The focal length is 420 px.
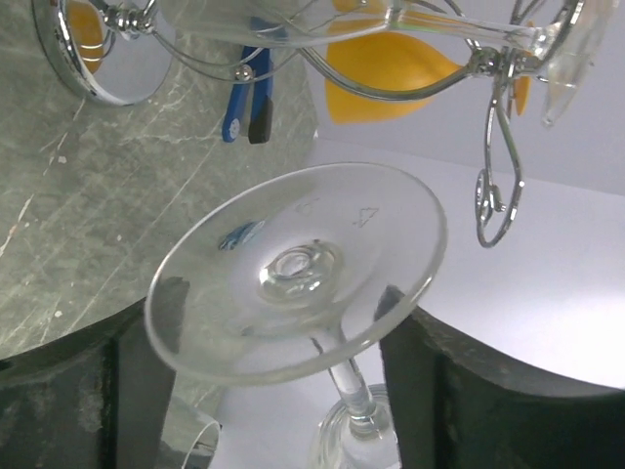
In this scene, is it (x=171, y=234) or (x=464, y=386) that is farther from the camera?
(x=171, y=234)

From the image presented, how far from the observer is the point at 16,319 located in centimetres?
33.5

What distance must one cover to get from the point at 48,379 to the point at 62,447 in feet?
0.045

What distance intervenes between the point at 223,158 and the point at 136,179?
0.617 feet

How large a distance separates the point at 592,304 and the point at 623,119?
35.5 cm

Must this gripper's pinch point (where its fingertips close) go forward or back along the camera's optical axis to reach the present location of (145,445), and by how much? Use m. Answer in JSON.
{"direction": "back", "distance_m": 0.042}

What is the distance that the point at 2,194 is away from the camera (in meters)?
0.298

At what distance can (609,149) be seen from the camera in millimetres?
799

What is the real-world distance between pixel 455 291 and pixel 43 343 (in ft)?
2.477

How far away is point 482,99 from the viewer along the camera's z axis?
774mm

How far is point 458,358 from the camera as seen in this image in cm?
8.1

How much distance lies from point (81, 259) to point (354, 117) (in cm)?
28.9

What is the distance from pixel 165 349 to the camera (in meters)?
0.104

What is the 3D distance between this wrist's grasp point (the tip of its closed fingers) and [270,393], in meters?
0.795

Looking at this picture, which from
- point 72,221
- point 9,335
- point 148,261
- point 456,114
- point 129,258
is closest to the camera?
point 9,335

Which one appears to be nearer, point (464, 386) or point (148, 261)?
point (464, 386)

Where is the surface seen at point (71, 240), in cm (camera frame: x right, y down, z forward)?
(-21.8, 0.6, 37.2)

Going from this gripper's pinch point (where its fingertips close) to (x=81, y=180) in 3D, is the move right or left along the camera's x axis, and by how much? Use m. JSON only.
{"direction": "left", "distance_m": 0.194}

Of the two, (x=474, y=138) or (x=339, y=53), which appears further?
(x=474, y=138)

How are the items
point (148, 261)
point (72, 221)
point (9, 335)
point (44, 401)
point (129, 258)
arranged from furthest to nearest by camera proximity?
point (148, 261) > point (129, 258) > point (72, 221) > point (9, 335) > point (44, 401)

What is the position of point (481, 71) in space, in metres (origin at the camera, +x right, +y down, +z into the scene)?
(0.111, -0.107, 0.280)

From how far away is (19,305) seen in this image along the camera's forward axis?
0.334m

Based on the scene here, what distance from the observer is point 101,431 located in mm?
82

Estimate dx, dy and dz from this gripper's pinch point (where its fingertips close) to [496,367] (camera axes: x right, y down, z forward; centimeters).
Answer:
(4.4, 0.6, -7.3)

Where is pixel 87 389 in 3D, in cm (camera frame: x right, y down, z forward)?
(-4.2, 2.9, 7.7)

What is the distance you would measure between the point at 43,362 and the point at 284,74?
742mm

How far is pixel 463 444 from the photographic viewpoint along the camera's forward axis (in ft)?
0.231
